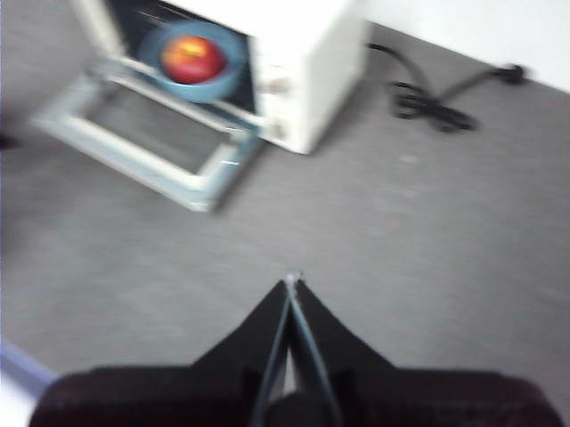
[request] How wide do my fingers need to spread to hold the apple at [192, 60] in cm? Say it as you would aloud.
[reply] Six centimetres.
[request] Length of the apple at [192, 60] in cm? Say it as you would aloud.
[reply] Nine centimetres.
